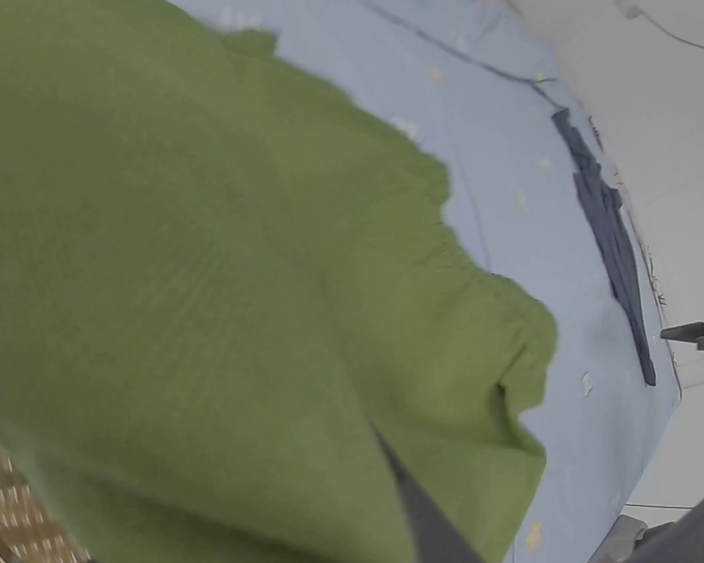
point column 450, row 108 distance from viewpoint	46 centimeters
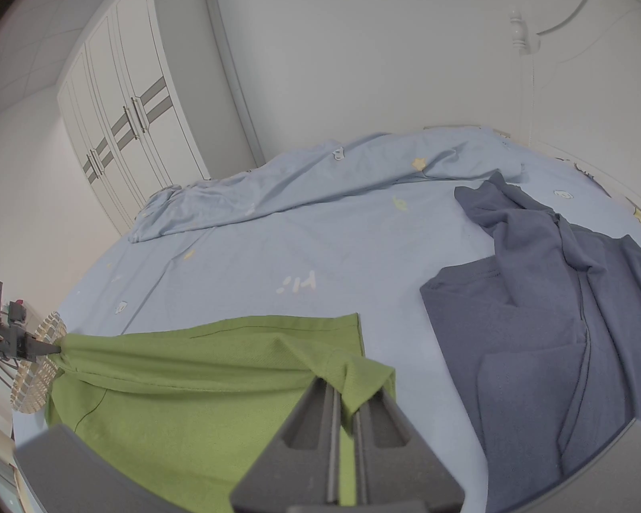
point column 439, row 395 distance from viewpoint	12 centimeters
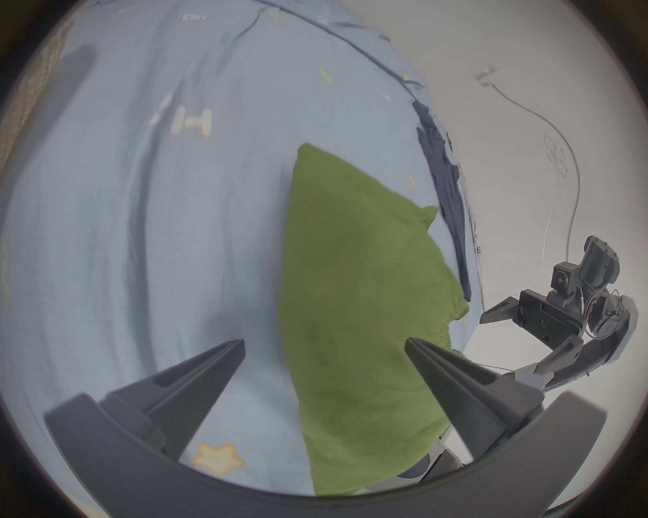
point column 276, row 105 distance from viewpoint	13 centimeters
